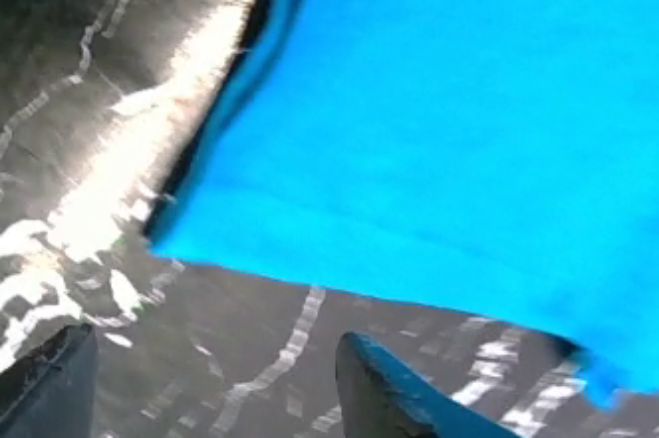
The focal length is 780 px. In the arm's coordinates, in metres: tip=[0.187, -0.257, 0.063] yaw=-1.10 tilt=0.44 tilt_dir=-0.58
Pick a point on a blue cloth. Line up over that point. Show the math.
Blue cloth: pixel (542, 92)
Where the gripper would land: (134, 210)
Error right in the image ≈ 0.117 m
Error up in the image ≈ 0.013 m
Image right, in the arm's axes = (cos(yaw), sin(yaw)) = (cos(-1.10), sin(-1.10)) = (0.454, -0.891)
Image up, in the arm's axes = (-sin(yaw), cos(yaw)) = (0.891, 0.454)
Move = error right × image right + error up × image up = 0.117 × (0.454, -0.891) + 0.013 × (0.891, 0.454) = (0.065, -0.098) m
New position = tip + move = (0.187, -0.257) + (0.065, -0.098) = (0.252, -0.355) m
Length of the move = √(0.065² + (-0.098)²) = 0.118 m
Lined up before the move (within 0.02 m)? 0.118 ≥ 0.02, so no
